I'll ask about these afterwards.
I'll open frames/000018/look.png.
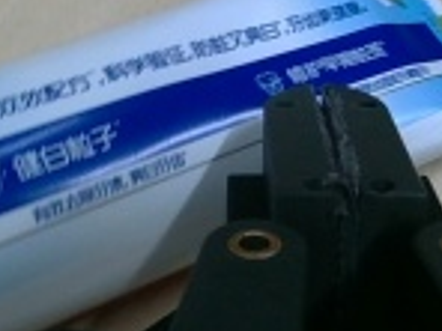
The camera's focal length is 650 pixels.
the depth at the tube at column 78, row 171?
0.110 metres
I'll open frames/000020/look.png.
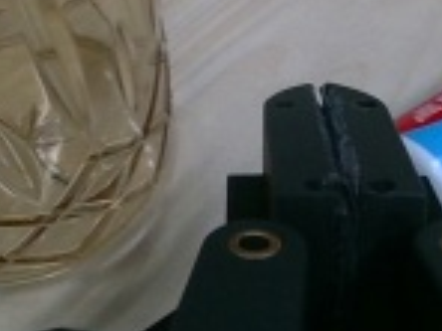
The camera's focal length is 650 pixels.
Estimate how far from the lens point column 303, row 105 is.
0.099 metres
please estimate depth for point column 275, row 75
0.166 metres
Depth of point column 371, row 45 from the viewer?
0.169 metres
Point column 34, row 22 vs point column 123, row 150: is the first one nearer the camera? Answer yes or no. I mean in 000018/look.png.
No
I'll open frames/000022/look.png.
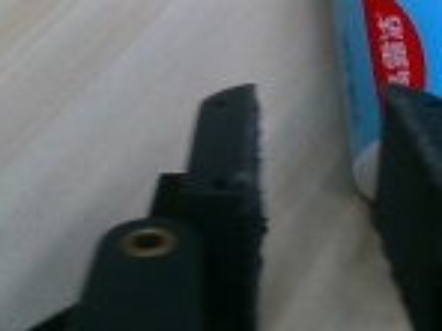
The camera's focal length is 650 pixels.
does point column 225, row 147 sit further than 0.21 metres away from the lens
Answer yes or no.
No
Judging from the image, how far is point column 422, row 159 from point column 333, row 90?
0.077 metres
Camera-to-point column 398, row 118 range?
0.090 metres
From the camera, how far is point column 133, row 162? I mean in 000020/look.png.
0.130 metres
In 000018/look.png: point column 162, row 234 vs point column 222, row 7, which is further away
Point column 222, row 7
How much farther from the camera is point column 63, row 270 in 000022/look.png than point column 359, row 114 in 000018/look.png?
0.043 metres
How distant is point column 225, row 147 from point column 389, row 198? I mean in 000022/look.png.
0.026 metres
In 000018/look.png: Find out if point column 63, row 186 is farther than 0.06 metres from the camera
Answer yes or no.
Yes
